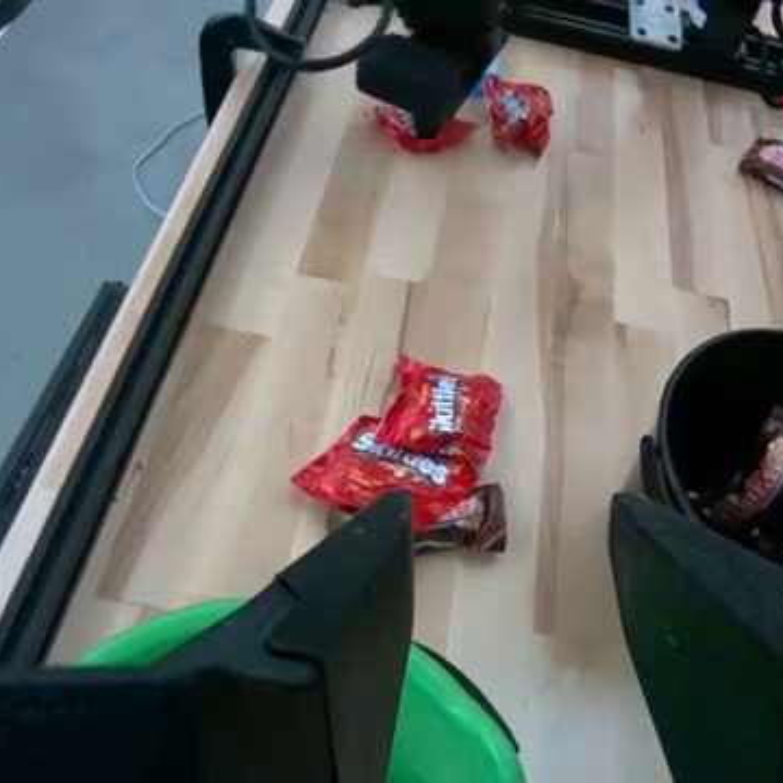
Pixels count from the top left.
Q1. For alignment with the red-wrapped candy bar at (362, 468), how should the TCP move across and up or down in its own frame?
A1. left by 6.0 cm, down by 11.2 cm

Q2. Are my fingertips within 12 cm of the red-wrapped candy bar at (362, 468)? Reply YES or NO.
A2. NO

